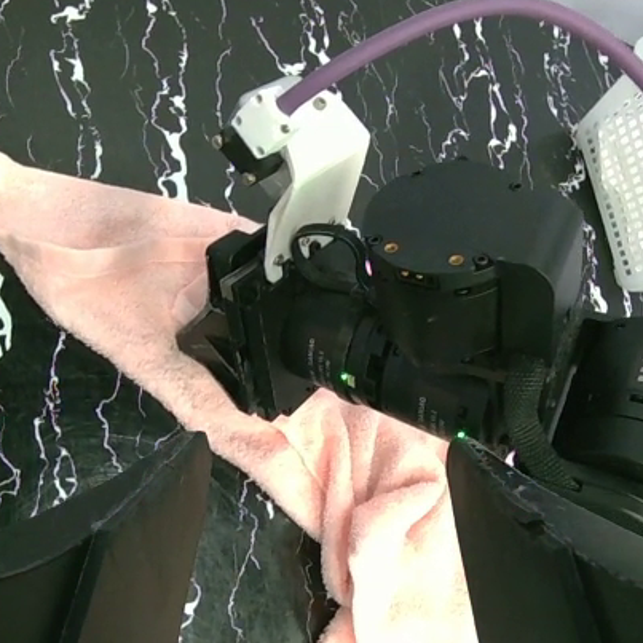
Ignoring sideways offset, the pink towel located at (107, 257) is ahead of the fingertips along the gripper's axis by 199 millimeters.
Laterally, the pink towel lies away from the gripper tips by 131 millimeters to the left.
